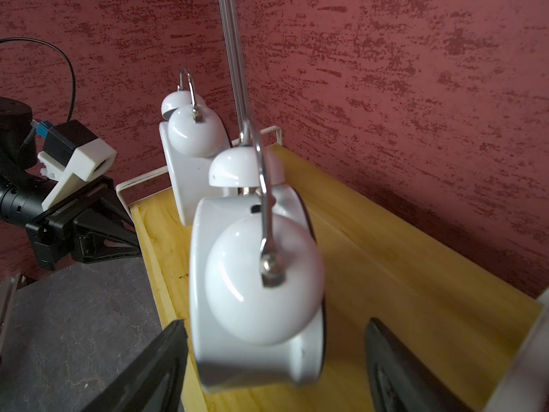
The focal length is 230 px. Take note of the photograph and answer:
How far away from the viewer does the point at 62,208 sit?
249 mm

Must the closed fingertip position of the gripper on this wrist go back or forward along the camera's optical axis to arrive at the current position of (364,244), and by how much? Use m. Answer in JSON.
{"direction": "forward", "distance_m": 0.090}

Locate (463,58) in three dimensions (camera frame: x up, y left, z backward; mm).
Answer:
(156, -215, -262)

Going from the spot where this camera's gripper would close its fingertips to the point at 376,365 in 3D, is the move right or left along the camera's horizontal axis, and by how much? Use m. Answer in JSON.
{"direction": "right", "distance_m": 0.037}

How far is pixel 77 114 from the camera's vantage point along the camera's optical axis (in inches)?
21.11

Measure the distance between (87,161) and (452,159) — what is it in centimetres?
43.1

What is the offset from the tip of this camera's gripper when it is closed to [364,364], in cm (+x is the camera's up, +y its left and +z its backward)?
(-3.1, -4.9, -3.2)

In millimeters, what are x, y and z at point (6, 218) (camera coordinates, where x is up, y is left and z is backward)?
(-13, 301, -256)

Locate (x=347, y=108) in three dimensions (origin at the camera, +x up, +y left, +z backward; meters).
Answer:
(0.167, -0.134, -0.424)

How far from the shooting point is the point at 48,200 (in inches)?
9.62

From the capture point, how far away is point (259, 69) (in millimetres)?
614

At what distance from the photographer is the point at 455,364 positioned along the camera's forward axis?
0.408 feet

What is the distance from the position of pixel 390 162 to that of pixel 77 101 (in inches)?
27.00

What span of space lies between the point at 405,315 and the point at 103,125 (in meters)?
0.71

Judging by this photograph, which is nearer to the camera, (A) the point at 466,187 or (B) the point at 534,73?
(B) the point at 534,73

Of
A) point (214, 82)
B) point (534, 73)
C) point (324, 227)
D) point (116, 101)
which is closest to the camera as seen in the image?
point (324, 227)

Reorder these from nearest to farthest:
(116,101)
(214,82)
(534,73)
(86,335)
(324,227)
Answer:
(324,227) < (534,73) < (86,335) < (116,101) < (214,82)

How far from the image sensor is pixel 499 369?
0.397ft

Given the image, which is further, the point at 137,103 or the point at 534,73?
the point at 137,103

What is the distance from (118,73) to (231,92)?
0.30 m

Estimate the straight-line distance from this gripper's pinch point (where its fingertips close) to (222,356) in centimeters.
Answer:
2.5

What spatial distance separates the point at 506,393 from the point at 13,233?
0.89 meters

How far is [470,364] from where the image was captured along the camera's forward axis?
124 mm

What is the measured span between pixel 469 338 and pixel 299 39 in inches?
19.65

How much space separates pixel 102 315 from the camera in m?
0.52

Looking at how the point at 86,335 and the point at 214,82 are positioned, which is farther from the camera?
the point at 214,82

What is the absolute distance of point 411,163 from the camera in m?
0.37
